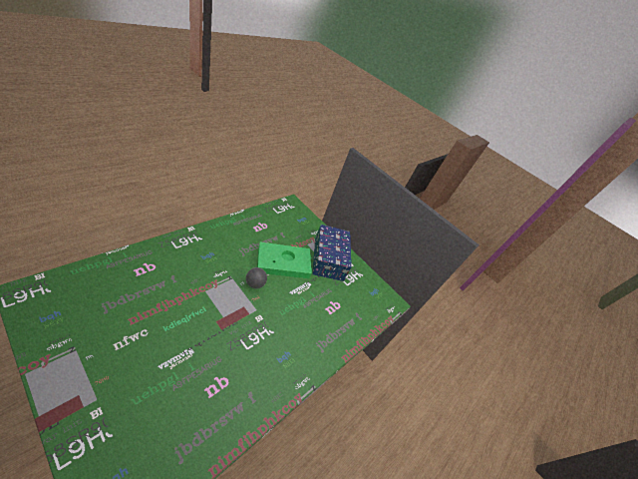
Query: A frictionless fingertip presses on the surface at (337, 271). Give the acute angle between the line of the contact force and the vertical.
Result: 90°
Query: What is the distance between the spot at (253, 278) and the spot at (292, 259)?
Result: 16.7 cm
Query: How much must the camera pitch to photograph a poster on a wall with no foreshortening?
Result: 42°
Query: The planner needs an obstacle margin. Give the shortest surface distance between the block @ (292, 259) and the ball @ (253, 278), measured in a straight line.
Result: 1.1 cm
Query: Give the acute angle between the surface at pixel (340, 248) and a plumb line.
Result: 90°
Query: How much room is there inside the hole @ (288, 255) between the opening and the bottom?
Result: 1.7 cm
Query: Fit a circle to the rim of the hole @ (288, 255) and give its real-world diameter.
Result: 4.1 cm
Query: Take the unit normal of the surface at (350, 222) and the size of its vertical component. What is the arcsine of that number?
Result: 0°
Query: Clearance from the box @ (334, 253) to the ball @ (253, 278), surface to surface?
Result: 14.7 cm
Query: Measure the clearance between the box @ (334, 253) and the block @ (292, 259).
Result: 1.0 cm
